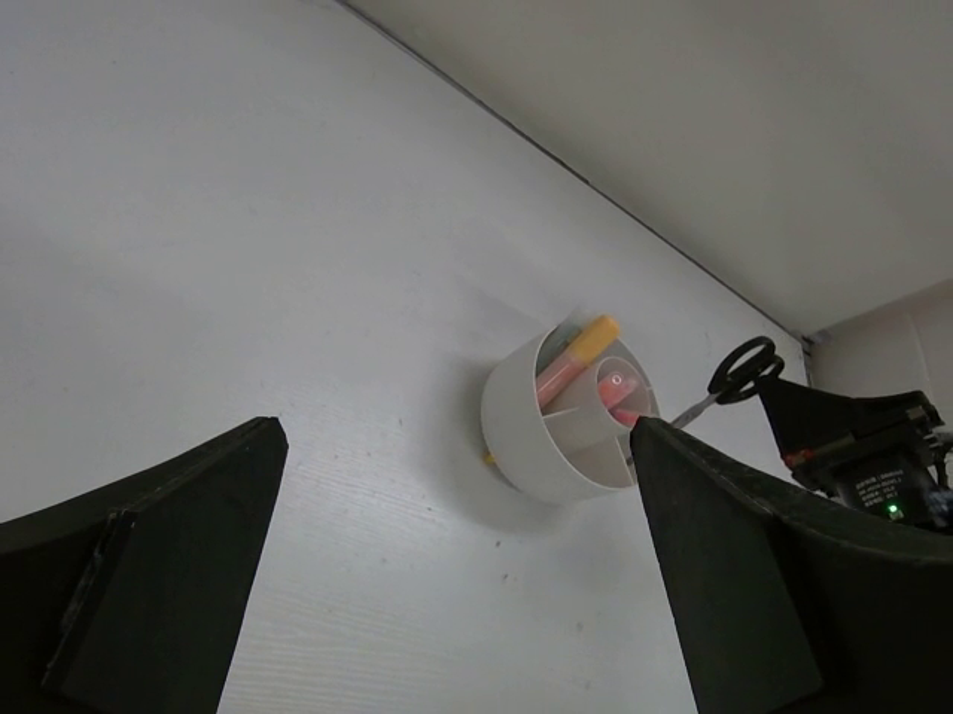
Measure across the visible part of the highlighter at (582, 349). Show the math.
Physical span ~ 8.8 cm
Edge pixels: (536, 396), (614, 318)
Span in pixels = sqrt((614 - 536)**2 + (396 - 318)**2) = 110 px
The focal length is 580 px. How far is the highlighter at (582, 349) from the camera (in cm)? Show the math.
Distance from the camera = focal length * physical span / span in pixels = 580 * 8.8 / 110 = 46.4 cm
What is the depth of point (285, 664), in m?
0.36
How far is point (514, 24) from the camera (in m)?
0.62
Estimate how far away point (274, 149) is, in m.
0.49
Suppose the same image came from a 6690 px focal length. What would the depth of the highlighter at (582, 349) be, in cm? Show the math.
Distance from the camera = focal length * physical span / span in pixels = 6690 * 8.8 / 110 = 535.2 cm
